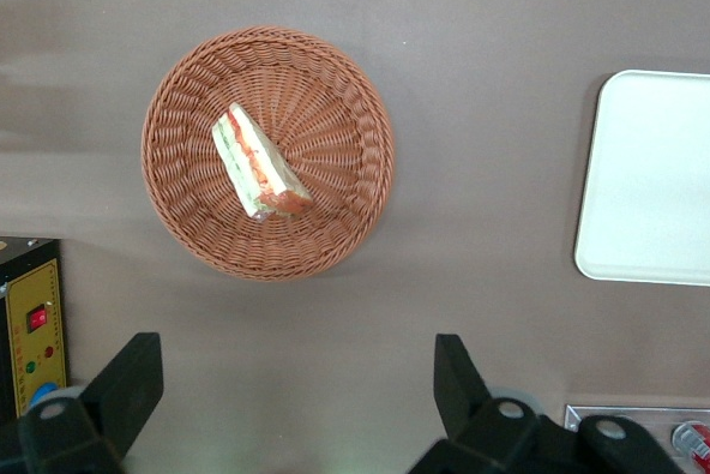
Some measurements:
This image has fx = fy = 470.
fingertips to the sandwich at (268,186) along approach axis (inches): 12.4
hand lateral shift for the sandwich at (268,186) (inches; count right as positive): -2.2
